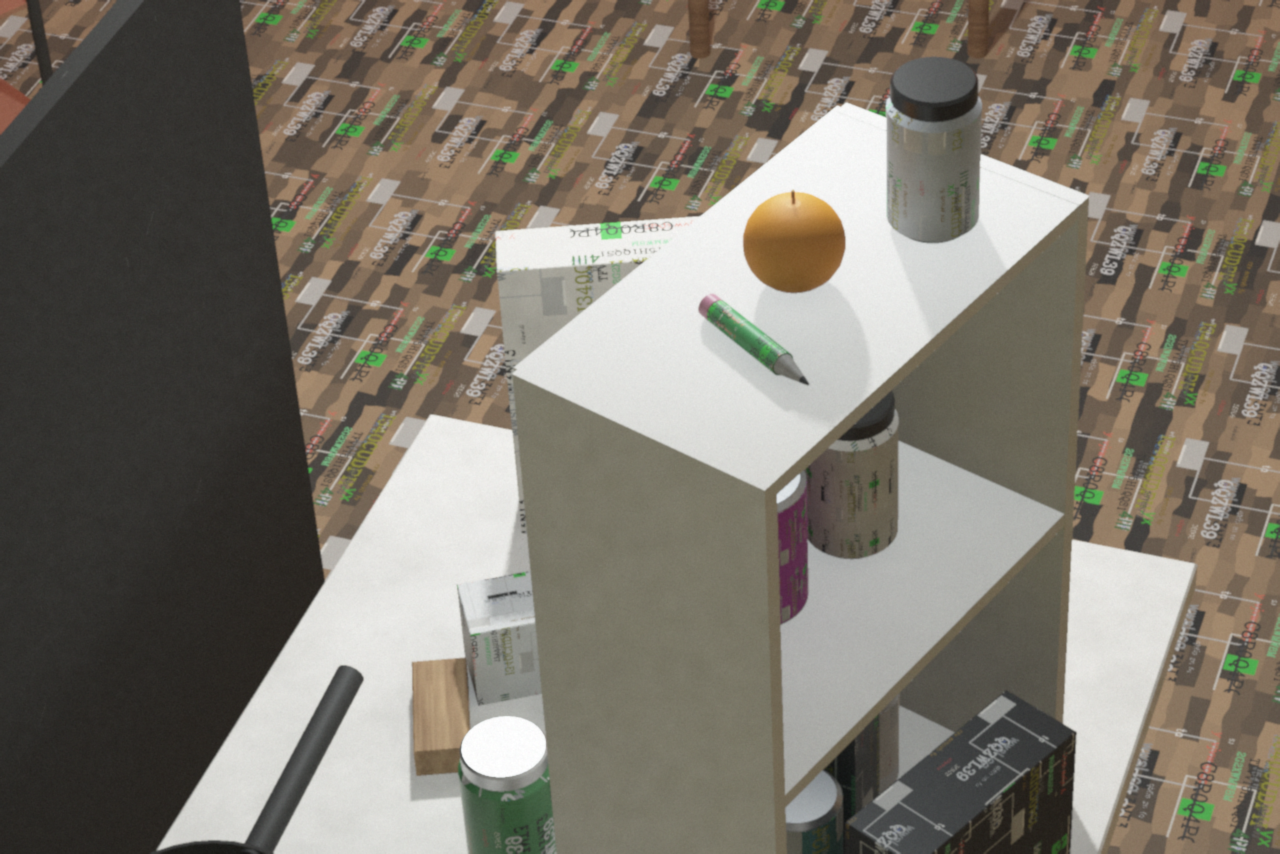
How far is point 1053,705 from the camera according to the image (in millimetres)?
2426

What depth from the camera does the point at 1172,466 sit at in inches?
148.90

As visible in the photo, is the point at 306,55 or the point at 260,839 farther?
the point at 306,55

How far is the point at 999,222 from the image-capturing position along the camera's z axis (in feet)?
6.967

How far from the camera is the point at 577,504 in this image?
2.057 meters

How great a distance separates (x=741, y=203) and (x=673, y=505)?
0.256 metres

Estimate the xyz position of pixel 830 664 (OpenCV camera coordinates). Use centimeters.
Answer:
(12.8, 16.0, 219.8)

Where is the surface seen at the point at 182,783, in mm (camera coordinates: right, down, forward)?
(-398, 310, 2842)

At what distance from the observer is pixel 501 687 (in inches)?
101.39

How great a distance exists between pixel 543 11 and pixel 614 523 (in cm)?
264.0

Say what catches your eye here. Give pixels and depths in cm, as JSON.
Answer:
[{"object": "block", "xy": [439, 714], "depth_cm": 254.0}]

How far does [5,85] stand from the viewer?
4506 mm

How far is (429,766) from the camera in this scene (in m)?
2.520

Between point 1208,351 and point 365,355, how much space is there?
1.025m

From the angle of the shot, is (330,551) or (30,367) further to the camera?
(330,551)

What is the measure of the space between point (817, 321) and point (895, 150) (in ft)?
0.400

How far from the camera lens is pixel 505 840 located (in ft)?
7.694

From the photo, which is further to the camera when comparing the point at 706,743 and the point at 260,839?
the point at 260,839
